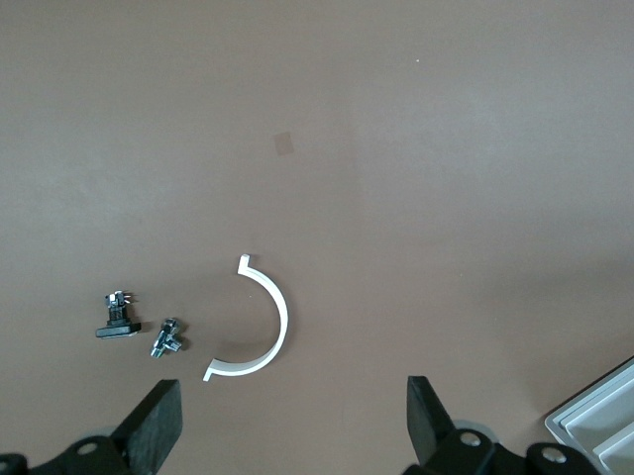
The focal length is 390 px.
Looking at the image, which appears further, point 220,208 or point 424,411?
point 220,208

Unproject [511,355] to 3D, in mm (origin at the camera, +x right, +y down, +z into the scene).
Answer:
(280, 167, 558)

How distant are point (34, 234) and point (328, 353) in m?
0.458

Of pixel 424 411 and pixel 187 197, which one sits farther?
pixel 187 197

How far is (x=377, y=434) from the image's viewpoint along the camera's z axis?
1.886 ft

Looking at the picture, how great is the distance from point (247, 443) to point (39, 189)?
480mm

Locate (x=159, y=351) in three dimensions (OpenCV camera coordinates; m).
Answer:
(-0.230, 0.158, 0.549)

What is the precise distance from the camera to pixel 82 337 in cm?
56.4

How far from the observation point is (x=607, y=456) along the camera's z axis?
476 millimetres

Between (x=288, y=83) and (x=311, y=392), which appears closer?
(x=288, y=83)

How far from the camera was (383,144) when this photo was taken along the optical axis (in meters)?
0.526

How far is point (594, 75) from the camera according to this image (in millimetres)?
512

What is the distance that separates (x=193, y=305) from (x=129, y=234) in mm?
137

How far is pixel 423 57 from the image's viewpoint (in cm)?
51.3

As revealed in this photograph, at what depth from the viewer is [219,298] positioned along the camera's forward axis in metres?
0.554

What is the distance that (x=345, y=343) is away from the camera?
0.559 m

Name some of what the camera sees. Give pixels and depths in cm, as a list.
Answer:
- cabinet (598, 421): 54.0 cm
- white curved strip (283, 318): 54.0 cm

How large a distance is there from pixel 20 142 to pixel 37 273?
18.8cm
